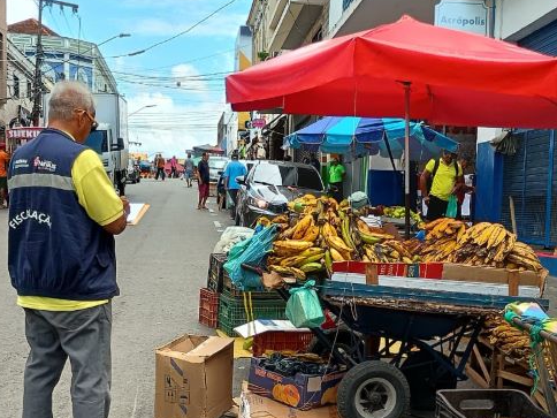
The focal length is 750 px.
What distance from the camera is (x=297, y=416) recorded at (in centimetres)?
493

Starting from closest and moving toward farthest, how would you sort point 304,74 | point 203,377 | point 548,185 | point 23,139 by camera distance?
point 203,377, point 304,74, point 548,185, point 23,139

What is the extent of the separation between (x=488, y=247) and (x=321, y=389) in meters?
1.57

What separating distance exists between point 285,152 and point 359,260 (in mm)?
29859

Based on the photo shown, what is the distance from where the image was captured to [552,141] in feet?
38.4

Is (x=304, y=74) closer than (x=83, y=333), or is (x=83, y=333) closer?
(x=83, y=333)

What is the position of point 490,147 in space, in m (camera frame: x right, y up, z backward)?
(3.96, 1.14, -13.81)

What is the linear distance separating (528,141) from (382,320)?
8748 mm

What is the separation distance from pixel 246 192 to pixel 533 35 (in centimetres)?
672

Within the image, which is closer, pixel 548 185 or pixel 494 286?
pixel 494 286

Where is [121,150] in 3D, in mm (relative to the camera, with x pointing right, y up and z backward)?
(-6054, 2248, -29821)

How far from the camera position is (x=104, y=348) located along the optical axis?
389cm

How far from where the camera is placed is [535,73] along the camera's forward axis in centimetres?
532

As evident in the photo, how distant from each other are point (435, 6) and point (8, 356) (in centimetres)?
1071

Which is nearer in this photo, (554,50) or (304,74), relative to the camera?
(304,74)

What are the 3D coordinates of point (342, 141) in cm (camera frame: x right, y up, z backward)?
(127, 134, -1490)

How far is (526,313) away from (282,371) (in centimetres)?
228

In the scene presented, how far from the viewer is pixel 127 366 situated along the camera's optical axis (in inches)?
251

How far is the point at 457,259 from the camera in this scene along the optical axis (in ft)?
17.5

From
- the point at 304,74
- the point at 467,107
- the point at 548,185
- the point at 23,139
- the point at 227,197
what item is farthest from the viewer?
the point at 23,139

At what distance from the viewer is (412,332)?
5.02m

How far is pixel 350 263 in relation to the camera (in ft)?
15.8

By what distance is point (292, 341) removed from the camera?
6239 mm
